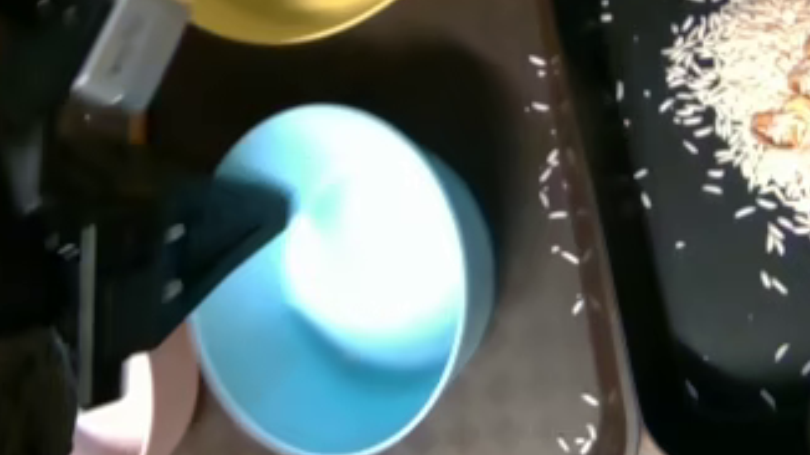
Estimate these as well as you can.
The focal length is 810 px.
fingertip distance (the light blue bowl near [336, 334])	23 centimeters
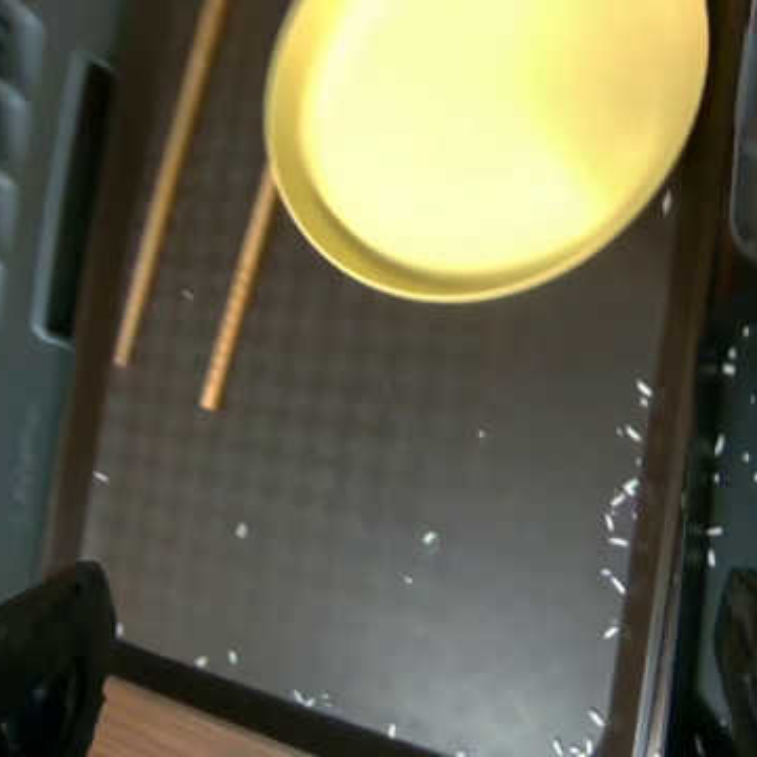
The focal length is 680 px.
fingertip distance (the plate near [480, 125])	25 centimeters
